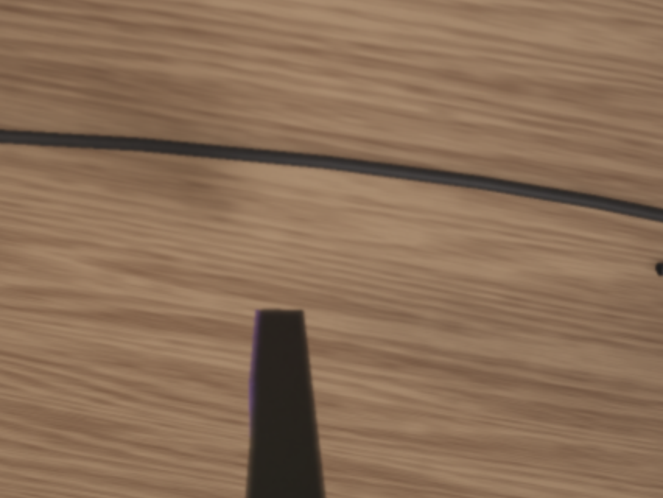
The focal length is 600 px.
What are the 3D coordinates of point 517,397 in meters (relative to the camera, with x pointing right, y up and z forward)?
(0.058, -0.047, 0.202)

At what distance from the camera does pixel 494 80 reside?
0.495ft

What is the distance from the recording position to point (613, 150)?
16.1 cm

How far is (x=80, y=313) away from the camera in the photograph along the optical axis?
0.596 ft

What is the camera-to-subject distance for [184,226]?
16.8cm

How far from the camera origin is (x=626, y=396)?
202mm

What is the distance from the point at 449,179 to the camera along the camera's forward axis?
16.0 cm

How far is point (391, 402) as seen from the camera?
20.1 centimetres

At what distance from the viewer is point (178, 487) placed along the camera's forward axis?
219 mm

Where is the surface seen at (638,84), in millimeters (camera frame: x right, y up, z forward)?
(76, 41, 153)

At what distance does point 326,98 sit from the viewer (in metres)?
0.15
